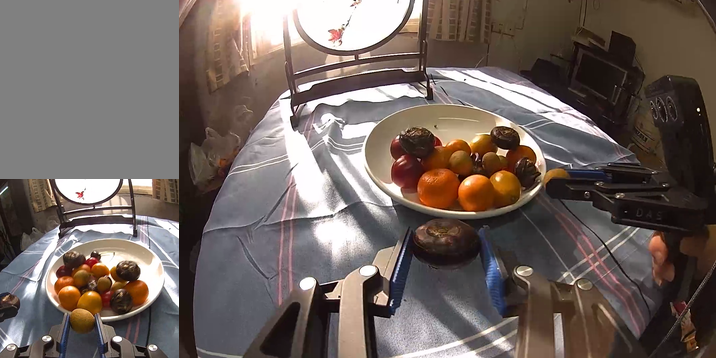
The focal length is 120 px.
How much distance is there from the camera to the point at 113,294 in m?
0.167

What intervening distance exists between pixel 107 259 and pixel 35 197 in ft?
3.951

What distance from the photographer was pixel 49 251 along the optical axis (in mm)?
443

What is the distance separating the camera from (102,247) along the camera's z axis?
345 millimetres

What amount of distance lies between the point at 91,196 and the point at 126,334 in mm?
517

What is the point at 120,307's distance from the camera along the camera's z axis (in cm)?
15.7

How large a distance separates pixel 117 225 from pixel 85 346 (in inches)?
21.26

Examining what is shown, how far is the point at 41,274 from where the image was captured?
12.33 inches

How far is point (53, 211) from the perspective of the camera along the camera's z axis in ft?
4.132

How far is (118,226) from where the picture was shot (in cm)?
54.5

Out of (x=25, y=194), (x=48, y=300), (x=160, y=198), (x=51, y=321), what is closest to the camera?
(x=51, y=321)

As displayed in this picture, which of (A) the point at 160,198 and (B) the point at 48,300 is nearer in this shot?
(B) the point at 48,300

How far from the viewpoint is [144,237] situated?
406 millimetres

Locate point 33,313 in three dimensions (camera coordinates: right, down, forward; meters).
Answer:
(-0.117, 0.092, 0.216)

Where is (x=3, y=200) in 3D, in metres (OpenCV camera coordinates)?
(-1.227, -1.098, 1.215)

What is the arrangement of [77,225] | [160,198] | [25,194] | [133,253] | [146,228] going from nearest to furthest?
[133,253] < [146,228] < [77,225] < [160,198] < [25,194]

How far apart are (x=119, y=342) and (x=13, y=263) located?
1.658 ft

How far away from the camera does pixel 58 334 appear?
80mm

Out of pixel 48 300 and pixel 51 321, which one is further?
pixel 48 300

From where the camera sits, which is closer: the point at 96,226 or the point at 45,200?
the point at 96,226

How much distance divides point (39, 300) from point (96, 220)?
0.430 metres

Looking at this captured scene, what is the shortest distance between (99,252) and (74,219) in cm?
31.0

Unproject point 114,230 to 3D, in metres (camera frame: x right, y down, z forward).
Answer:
(0.111, -0.174, 0.510)
